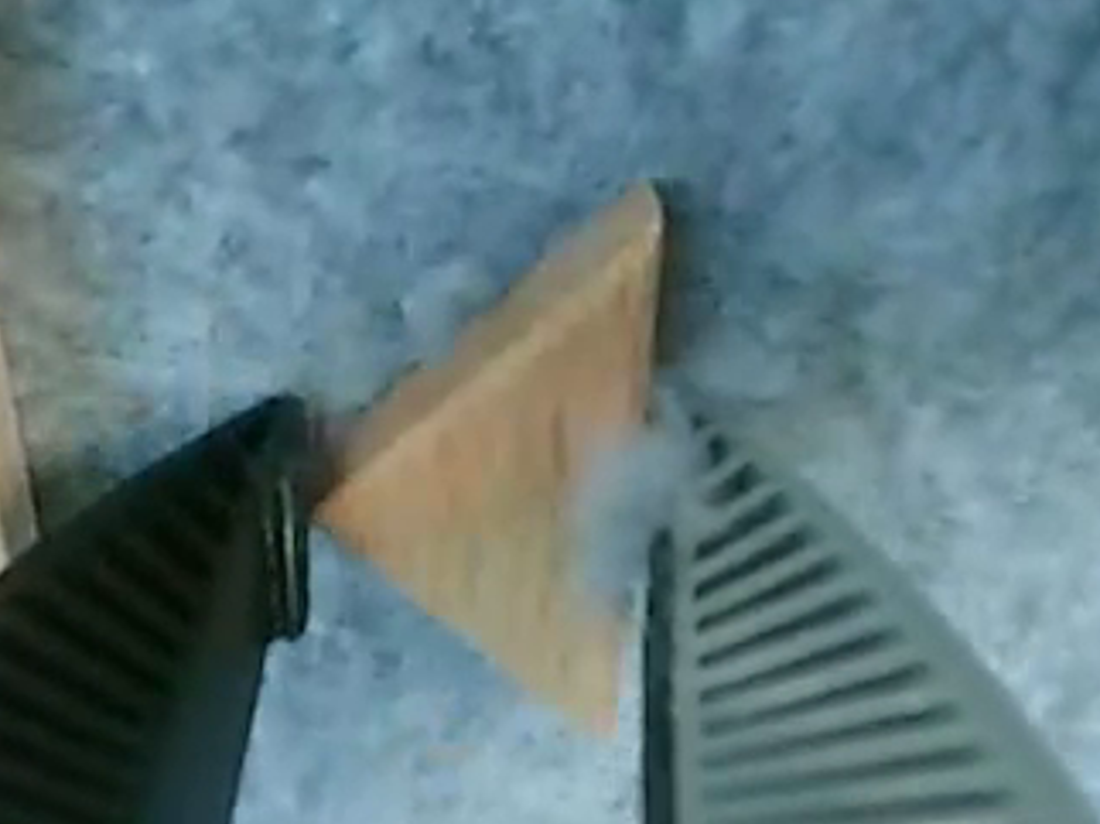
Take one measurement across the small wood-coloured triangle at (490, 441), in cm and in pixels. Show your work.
Physical size ≈ 2.1 cm
Opposite edges: (331, 425), (606, 454)
Size in pixels = √((606 - 331)² + (454 - 425)²) = 277 px
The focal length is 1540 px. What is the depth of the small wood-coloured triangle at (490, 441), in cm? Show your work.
Depth = focal length · physical size / size in pixels = 1540 · 2.1 / 277 = 11.7 cm
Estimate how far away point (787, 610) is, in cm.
9.5
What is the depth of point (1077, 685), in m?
0.136
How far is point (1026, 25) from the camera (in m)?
0.102
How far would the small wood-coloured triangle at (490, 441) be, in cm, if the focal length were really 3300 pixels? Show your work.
Depth = focal length · physical size / size in pixels = 3300 · 2.1 / 277 = 25.0 cm
